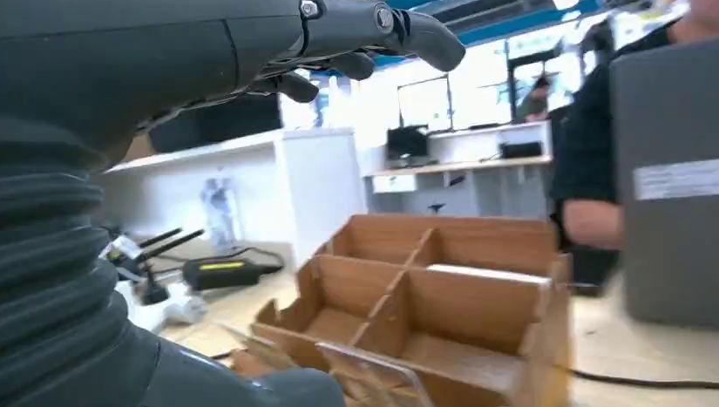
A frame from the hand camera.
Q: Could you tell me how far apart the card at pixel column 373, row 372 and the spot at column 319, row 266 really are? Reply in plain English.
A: The straight-line distance between the card at pixel column 373, row 372 and the spot at column 319, row 266 is 0.184 m.
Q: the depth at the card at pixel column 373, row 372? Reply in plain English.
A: The card at pixel column 373, row 372 has a depth from the camera of 0.162 m.
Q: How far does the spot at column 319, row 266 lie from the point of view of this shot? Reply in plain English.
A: The distance between the lens and the spot at column 319, row 266 is 0.340 m.
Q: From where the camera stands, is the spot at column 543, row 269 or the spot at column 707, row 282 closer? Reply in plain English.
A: Between the spot at column 543, row 269 and the spot at column 707, row 282, the one that comes first in depth is the spot at column 543, row 269.
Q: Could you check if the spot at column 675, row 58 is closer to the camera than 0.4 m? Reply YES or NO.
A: YES.
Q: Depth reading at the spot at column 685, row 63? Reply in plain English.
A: The spot at column 685, row 63 is at a depth of 0.270 m.
